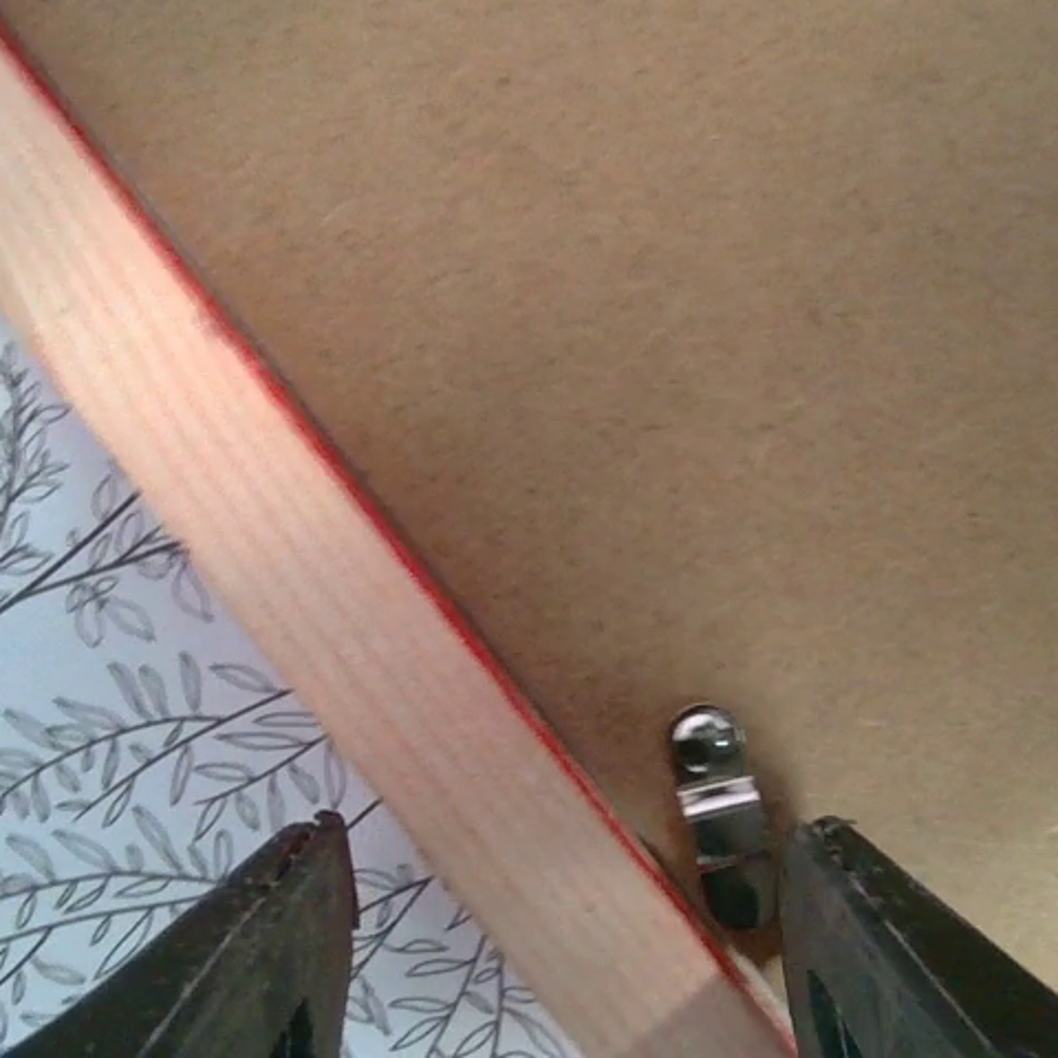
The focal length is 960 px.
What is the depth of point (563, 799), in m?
0.09
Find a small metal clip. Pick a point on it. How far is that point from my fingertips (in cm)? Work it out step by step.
Where the fingertips would meet: pixel (564, 871), depth ≈ 9.5 cm
Small metal clip: pixel (719, 803), depth ≈ 9.8 cm
Forward = object depth − fingertip depth = 9.8 − 9.5 = 0.3 cm
Right of the fingertips ≈ 1.6 cm
Down from the fingertips ≈ -0.6 cm
Distance = √(forward² + right² + down²) = √(0.3² + 1.6² + (-0.6)²) = 1.7 cm
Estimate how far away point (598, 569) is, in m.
0.10
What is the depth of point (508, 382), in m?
0.10
